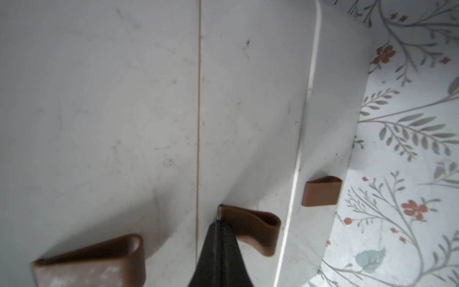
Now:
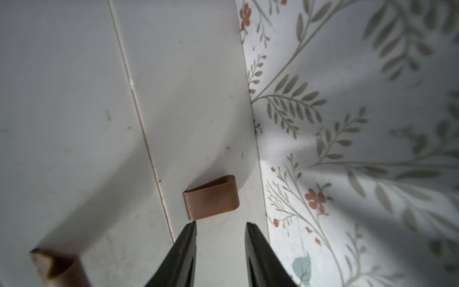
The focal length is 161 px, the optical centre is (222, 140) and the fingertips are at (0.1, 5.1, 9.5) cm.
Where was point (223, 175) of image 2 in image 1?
[327, 175]
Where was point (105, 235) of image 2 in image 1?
[256, 204]
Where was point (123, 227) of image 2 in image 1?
[267, 201]
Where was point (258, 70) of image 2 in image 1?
[382, 100]
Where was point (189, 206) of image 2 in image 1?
[306, 195]
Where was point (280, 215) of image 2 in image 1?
[358, 215]
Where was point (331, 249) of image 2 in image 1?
[418, 246]
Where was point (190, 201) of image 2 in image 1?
[308, 191]
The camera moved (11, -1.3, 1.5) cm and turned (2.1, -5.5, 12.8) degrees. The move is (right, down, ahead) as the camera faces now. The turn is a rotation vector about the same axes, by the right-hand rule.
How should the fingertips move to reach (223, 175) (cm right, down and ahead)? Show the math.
In image 1: (327, 175)
Lens distortion: small
With the camera's turn undone = (327, 175) rotated by (-2.1, 5.5, -12.8) degrees = (358, 156)
Disparity in x = 358 - 223 = 135 px
Pixels from centre = 358 - 222 = 136 px
Depth = (focal length * move right - pixels from centre * move ahead) / disparity = (161 * 11 - 136 * 1.5) / 135 = (1771 - 204) / 135 = 1567 / 135 = 11.6 cm
Right of the camera = (x - centre x) * depth / focal length = (223 - 222) * 11.6 / 161 = 0.1 cm
Down from the camera = (y - centre y) * depth / focal length = (175 - 140) * 11.6 / 161 = 2.5 cm
Offset = (right, down, depth) - fingertips = (0.1, 2.5, 11.6) - (0.1, 5.1, 9.5) = (0.0, -2.6, 2.1) cm
Would closing now pinch that exact spot? no
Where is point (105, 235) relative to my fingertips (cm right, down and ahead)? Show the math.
In image 1: (256, 204)
Lens distortion: small
With the camera's turn undone = (256, 204) rotated by (-2.1, 5.5, -12.8) degrees = (288, 202)
Disparity in x = 288 - 105 = 183 px
Pixels from centre = 288 - 222 = 66 px
Depth = (focal length * move right - pixels from centre * move ahead) / disparity = (161 * 11 - 66 * 1.5) / 183 = (1771 - 99) / 183 = 1672 / 183 = 9.1 cm
Right of the camera ≈ -6.7 cm
Down from the camera ≈ 5.0 cm
Offset = (right, down, depth) - fingertips = (-6.7, 5.0, 9.1) - (0.1, 5.1, 9.5) = (-6.8, -0.1, -0.4) cm
Would closing now pinch that exact spot? no
